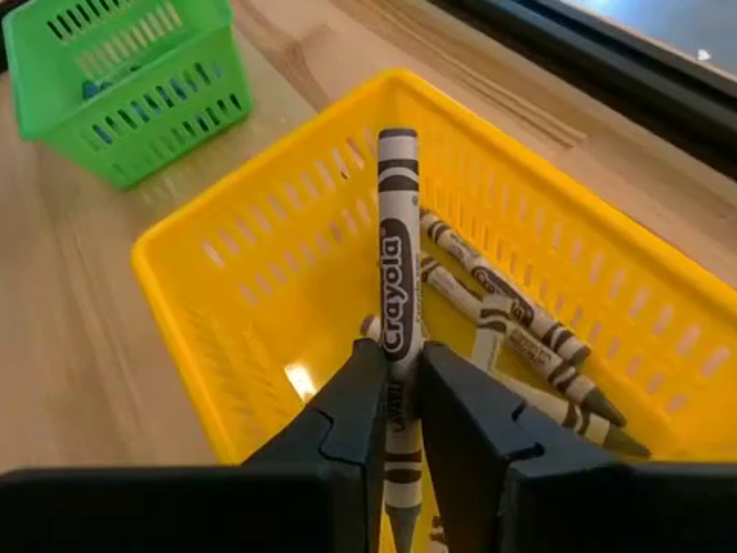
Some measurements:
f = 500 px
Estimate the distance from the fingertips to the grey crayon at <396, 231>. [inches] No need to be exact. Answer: 1 inch
